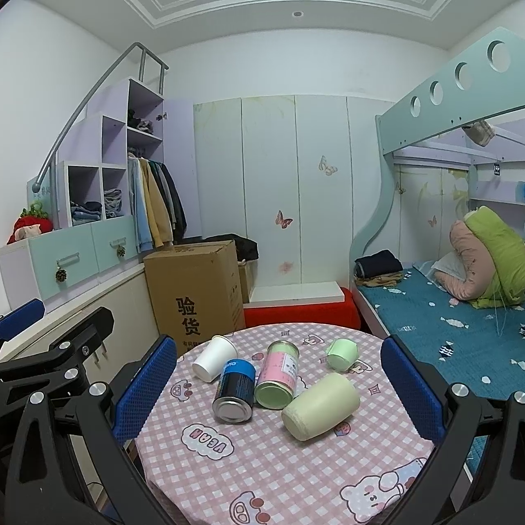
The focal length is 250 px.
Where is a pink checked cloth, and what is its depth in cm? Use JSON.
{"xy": [261, 482], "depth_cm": 24.5}
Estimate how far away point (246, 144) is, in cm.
167.7
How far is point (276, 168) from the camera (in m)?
1.717
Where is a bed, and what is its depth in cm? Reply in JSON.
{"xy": [482, 339], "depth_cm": 83.4}
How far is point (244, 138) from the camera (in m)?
1.664
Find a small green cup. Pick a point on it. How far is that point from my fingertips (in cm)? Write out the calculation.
Where the fingertips would meet: at (279, 335), depth ≈ 12.9 cm
Small green cup: at (342, 354), depth ≈ 45.8 cm
Ahead = object depth − fingertip depth = 45.8 − 12.9 = 32.9 cm
Right of the fingertips ≈ 12.5 cm
Down from the fingertips ≈ 13.6 cm
Total distance = √(ahead² + right² + down²) = √(32.9² + 12.5² + 13.6²) = 37.7 cm
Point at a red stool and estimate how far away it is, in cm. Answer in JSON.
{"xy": [303, 310], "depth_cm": 157.6}
